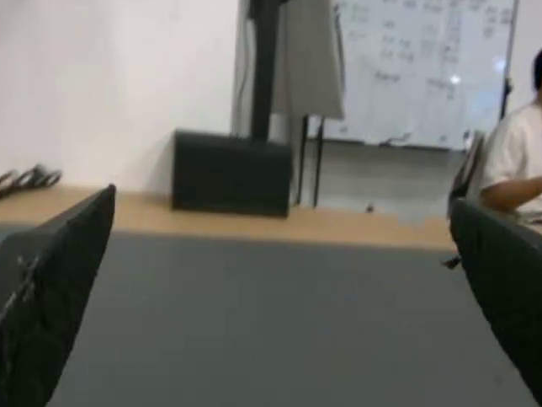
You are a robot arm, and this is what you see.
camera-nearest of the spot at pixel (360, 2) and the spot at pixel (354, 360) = The spot at pixel (354, 360)
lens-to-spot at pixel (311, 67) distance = 190.0 cm
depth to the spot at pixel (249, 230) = 63.9 cm
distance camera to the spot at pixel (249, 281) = 44.9 cm
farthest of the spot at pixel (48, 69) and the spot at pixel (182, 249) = The spot at pixel (48, 69)
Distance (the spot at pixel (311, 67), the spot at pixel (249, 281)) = 155.9 cm
